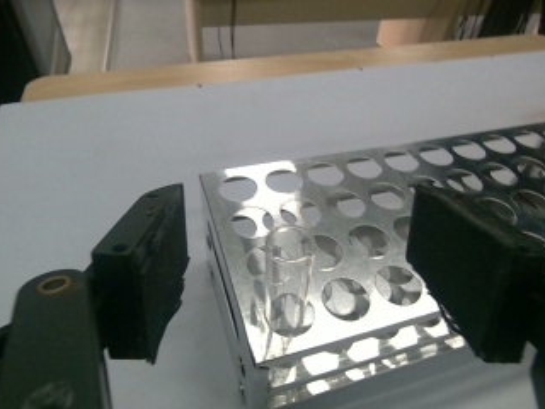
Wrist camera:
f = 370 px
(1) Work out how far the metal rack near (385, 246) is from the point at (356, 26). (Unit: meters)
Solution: 2.532 m
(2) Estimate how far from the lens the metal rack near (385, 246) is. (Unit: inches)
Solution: 6.3 in
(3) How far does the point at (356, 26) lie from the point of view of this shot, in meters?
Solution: 2.361 m
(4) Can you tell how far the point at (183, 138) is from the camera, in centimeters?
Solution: 33.0 cm
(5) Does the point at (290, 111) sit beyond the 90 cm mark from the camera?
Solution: no
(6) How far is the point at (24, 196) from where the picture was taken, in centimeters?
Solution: 26.6 cm
